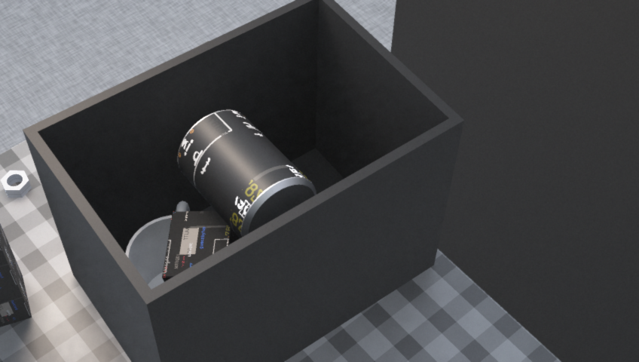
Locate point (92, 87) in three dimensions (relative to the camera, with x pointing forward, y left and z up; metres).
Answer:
(2.011, 0.481, 0.199)

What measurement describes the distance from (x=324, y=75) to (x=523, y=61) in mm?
404

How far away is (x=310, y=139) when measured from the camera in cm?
102.7

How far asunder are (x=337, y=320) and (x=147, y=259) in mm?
191

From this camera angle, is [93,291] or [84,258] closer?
[84,258]

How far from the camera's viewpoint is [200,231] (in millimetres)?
819

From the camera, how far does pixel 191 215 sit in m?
0.829

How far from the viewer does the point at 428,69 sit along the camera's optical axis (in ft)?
4.678

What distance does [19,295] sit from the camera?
879mm

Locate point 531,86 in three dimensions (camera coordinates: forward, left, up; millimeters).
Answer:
(1259, -281, 125)

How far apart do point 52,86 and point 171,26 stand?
30.0cm

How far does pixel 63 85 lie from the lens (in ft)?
6.603

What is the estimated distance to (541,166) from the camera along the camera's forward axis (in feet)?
4.369

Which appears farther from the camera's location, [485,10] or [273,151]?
[485,10]

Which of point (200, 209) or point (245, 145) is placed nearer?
point (245, 145)

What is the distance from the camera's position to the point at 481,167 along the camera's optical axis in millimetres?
1452

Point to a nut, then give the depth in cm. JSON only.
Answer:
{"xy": [13, 179], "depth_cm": 100.8}

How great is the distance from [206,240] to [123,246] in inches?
6.68
